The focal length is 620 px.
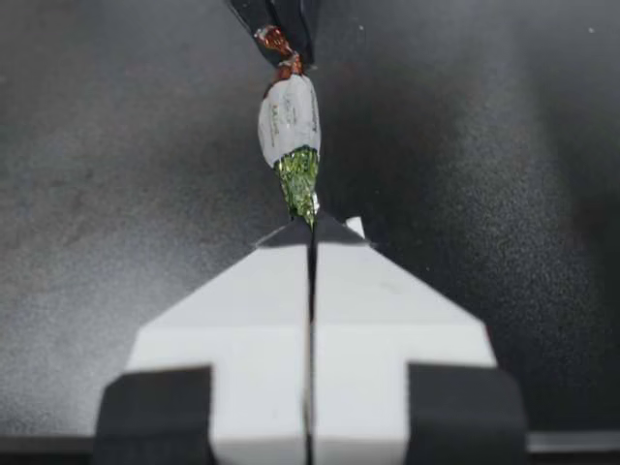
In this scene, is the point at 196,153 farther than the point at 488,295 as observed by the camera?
Yes

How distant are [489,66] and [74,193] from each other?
311mm

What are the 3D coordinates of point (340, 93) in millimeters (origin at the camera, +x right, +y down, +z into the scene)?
(24, -105, 439)

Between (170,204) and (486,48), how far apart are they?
24.5cm

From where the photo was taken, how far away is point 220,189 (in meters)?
0.430

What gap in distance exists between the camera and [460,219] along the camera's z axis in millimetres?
380

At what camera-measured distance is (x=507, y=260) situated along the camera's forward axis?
0.363 meters

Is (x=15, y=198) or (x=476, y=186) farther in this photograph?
(x=15, y=198)

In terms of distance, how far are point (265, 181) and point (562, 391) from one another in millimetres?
225

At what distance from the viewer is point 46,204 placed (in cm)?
46.0

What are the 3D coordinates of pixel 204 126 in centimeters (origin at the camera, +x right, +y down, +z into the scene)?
(-7.5, -8.5, 45.5)

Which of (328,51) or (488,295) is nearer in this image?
(488,295)

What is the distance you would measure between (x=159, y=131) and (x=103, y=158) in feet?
0.156

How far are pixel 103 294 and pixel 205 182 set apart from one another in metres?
0.104

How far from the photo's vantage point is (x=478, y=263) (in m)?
0.366

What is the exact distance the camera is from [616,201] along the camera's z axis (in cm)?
36.2

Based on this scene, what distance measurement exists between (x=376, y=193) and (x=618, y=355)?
0.169 m

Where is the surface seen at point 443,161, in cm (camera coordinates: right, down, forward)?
(8.8, -5.2, 39.9)

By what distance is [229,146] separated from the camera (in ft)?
1.452

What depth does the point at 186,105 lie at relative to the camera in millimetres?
468

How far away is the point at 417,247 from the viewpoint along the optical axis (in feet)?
1.244
